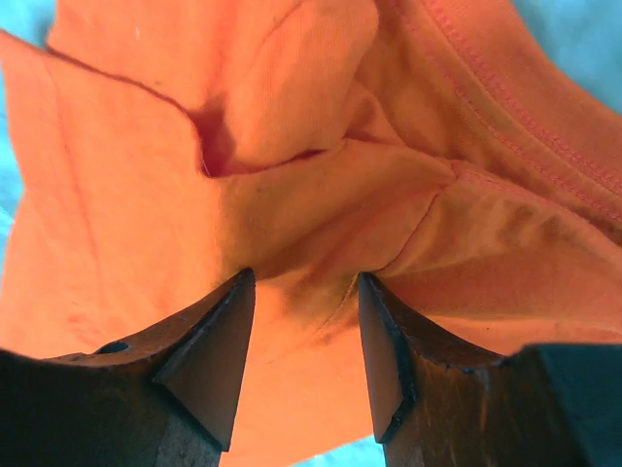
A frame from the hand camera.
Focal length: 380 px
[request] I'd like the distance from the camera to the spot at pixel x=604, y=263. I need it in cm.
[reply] Looks like 11.5 centimeters.
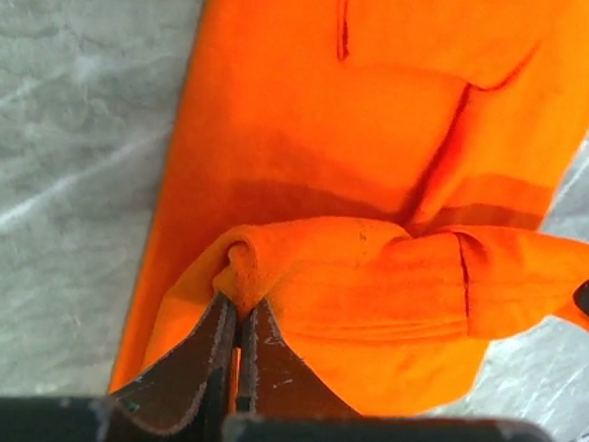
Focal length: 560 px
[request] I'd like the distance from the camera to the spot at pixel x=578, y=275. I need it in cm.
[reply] Looks like 24.8 centimeters.
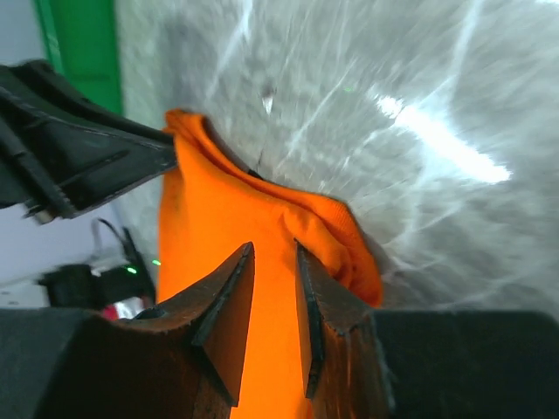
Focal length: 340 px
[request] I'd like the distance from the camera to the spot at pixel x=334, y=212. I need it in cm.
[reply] Looks like 13.9 centimeters.
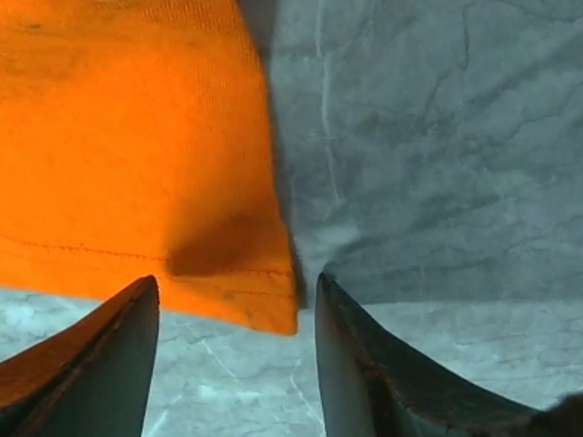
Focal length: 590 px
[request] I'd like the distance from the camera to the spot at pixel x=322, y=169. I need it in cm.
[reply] Looks like 12.5 centimeters.
